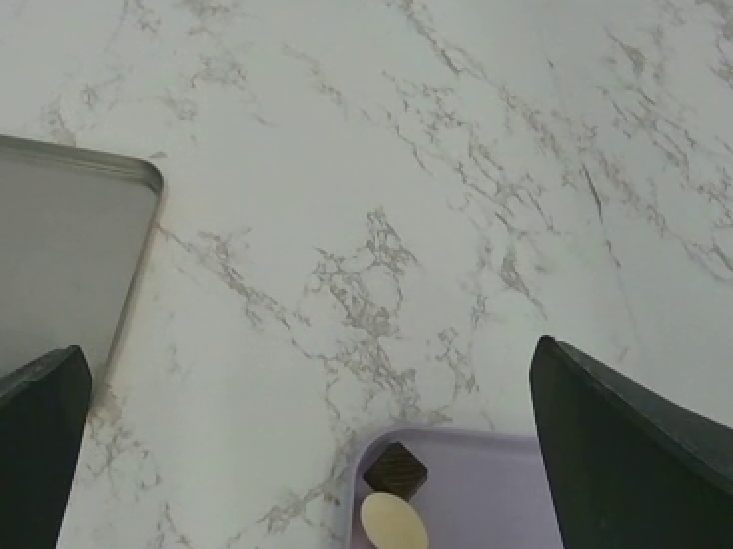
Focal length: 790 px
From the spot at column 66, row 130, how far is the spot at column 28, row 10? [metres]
0.123 metres
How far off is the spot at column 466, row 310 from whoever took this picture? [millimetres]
488 millimetres
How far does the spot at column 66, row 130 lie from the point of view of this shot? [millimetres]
516 millimetres
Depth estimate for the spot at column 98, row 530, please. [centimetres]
39.5 centimetres
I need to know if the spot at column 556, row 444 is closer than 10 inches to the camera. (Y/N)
Y
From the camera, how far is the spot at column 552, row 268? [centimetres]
51.2 centimetres
